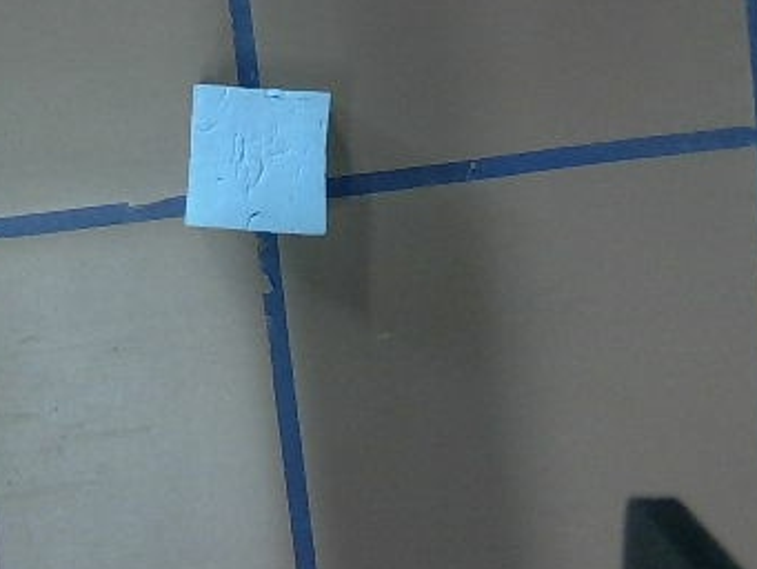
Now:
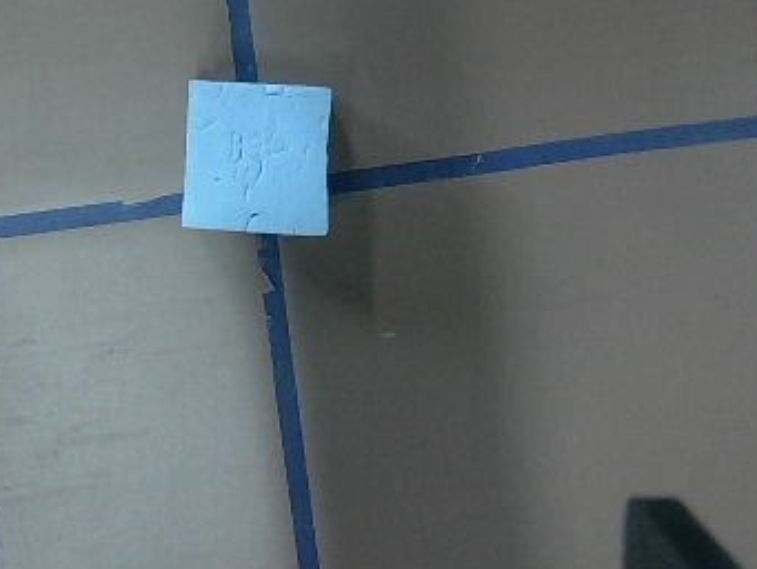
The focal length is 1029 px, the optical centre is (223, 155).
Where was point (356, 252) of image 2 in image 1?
[354, 255]
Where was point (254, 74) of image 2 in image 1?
[256, 79]
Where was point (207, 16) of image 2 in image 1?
[212, 25]
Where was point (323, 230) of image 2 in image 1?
[321, 229]
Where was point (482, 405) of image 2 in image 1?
[476, 406]
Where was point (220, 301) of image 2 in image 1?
[222, 301]
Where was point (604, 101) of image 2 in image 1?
[595, 110]
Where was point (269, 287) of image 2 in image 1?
[269, 288]
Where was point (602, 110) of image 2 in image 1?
[593, 119]
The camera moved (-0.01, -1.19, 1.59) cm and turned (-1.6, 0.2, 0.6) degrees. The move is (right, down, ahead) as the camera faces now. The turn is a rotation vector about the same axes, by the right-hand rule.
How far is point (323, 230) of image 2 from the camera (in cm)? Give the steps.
Same point in image 1: (321, 229)
Lens distortion: small
With the camera's turn undone = (321, 229) rotated by (1.6, -0.2, -0.6) degrees = (318, 199)
Parallax in y = 199 - 230 = -31 px
Pixels from centre = 199 - 155 = 44 px
Depth = (focal length * move down - pixels from centre * move ahead) / parallax = (1029 * (-1.19) - 44 * 1.59) / (-31) = (-1224.51 - 69.96) / (-31) = -1294.47 / (-31) = 41.8 cm
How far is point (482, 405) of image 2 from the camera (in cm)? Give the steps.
Same point in image 1: (476, 406)
Lens distortion: small
With the camera's turn undone = (476, 406) rotated by (1.6, -0.2, -0.6) degrees = (473, 373)
Parallax in y = 373 - 405 = -32 px
Pixels from centre = 373 - 155 = 218 px
Depth = (focal length * move down - pixels from centre * move ahead) / parallax = (1029 * (-1.19) - 218 * 1.59) / (-32) = (-1224.51 - 346.62) / (-32) = -1571.13 / (-32) = 49.1 cm
